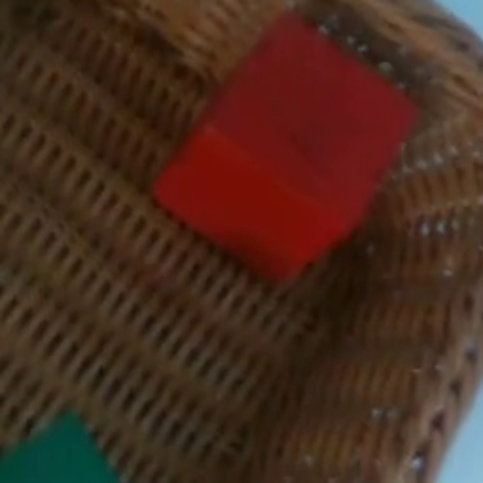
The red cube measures 0.050 m across.
